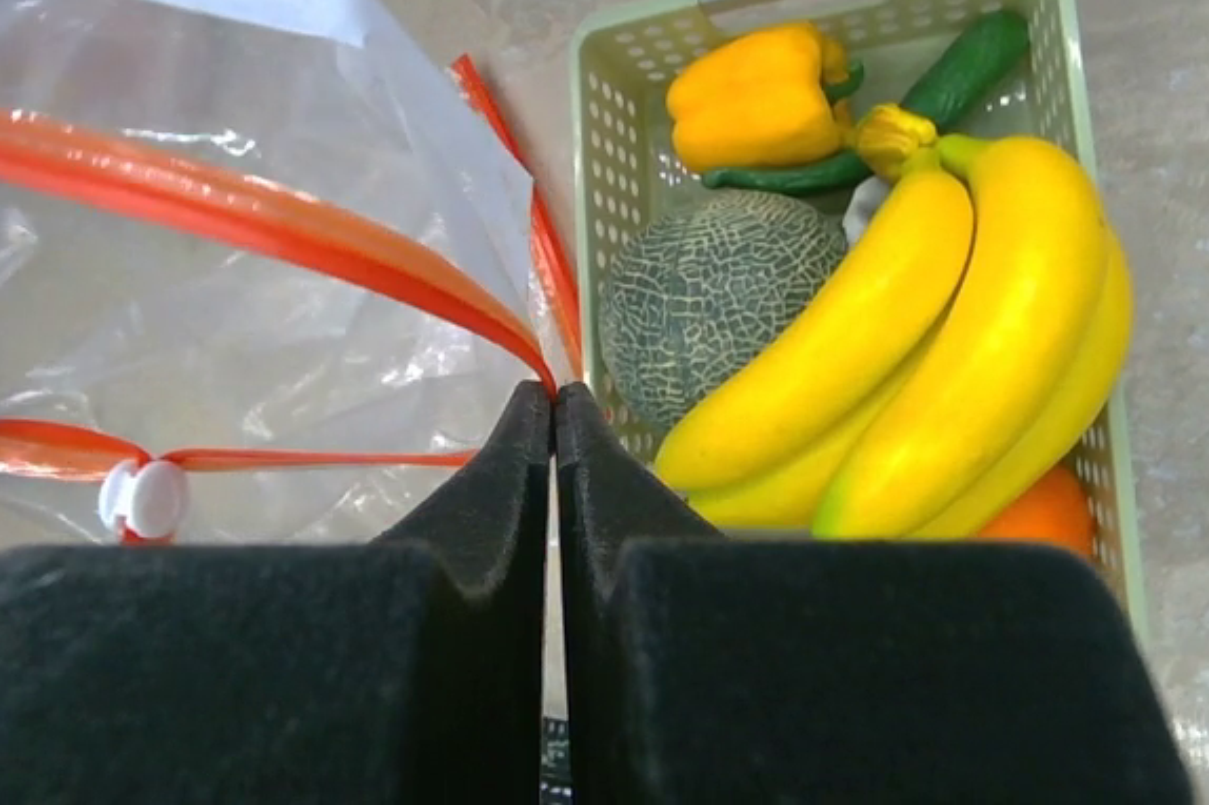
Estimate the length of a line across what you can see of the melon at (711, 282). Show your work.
True size ≈ 10.7 cm
Endpoints: (609, 369), (805, 204)
Size in the image = √((805 − 609)² + (369 − 204)²) = 256 px
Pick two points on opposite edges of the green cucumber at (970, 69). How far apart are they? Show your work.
True size ≈ 2.6 cm
Endpoints: (949, 49), (990, 88)
Size in the image = √((990 − 949)² + (88 − 49)²) = 57 px
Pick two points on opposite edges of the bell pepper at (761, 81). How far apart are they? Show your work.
True size ≈ 6.1 cm
Endpoints: (753, 34), (777, 164)
Size in the image = √((777 − 753)² + (164 − 34)²) = 132 px
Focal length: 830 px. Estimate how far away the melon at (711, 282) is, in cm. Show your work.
Depth = focal length × true size / size in the image = 830 × 10.7 / 256 = 34.7 cm
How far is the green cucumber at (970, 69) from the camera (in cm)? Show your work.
Depth = focal length × true size / size in the image = 830 × 2.6 / 57 = 37.9 cm
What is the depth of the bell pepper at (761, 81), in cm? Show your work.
Depth = focal length × true size / size in the image = 830 × 6.1 / 132 = 38.4 cm
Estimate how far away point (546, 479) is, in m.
0.10
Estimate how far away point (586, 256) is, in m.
0.39
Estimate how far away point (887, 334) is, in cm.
26.6
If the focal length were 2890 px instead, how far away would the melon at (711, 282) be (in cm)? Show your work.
Depth = focal length × true size / size in the image = 2890 × 10.7 / 256 = 120.8 cm
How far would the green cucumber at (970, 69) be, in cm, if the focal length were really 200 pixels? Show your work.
Depth = focal length × true size / size in the image = 200 × 2.6 / 57 = 9.1 cm
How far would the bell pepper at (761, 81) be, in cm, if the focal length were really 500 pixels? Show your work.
Depth = focal length × true size / size in the image = 500 × 6.1 / 132 = 23.1 cm
